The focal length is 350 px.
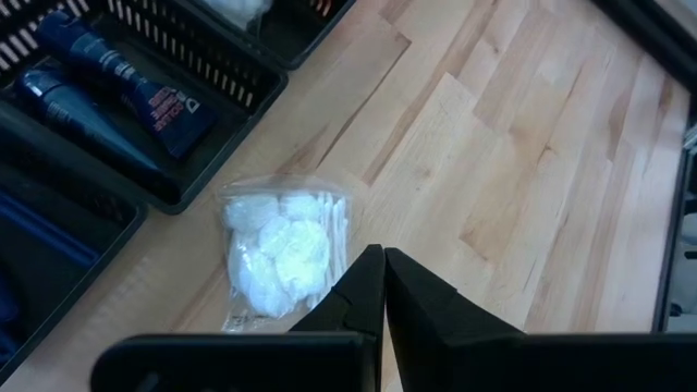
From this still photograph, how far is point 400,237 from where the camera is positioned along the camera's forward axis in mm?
283

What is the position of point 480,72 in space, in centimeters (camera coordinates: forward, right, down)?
(36.5, 13.5, -13.3)

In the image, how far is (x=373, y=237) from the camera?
27.4 centimetres

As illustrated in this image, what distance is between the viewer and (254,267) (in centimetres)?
21.8

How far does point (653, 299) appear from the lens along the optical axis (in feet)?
1.195

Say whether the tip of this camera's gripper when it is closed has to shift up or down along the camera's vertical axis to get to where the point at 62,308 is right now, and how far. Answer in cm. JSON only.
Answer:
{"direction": "down", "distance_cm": 3.0}

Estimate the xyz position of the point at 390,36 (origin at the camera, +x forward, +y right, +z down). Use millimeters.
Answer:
(336, 37, -156)

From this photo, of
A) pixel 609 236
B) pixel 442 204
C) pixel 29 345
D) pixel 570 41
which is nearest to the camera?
pixel 29 345

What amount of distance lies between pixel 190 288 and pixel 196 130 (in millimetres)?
105

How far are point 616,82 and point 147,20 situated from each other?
1.715ft

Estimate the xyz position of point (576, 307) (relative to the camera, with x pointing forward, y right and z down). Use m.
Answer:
(0.326, 0.210, 0.101)

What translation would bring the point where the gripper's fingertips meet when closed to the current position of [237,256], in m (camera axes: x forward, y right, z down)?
(0.112, -0.082, 0.017)

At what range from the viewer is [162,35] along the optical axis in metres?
0.237

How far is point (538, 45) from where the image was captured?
41.2 centimetres

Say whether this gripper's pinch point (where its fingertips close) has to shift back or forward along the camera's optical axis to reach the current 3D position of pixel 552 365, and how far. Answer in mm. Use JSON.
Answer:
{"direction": "back", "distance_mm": 74}

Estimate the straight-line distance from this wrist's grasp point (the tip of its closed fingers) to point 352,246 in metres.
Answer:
0.159

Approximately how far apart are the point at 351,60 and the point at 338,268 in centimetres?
18.5

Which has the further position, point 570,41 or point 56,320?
point 570,41

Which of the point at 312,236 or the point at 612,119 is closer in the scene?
the point at 312,236

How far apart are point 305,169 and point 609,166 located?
352 millimetres

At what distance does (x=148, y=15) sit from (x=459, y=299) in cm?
26.4

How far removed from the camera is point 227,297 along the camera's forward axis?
0.229 m

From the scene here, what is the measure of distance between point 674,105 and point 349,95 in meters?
0.481

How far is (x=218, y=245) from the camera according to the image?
235 mm

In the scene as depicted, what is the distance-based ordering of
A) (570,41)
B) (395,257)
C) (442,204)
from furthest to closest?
(570,41) > (442,204) > (395,257)

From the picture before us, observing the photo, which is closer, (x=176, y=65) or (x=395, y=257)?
(x=395, y=257)

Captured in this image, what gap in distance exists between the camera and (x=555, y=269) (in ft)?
1.082
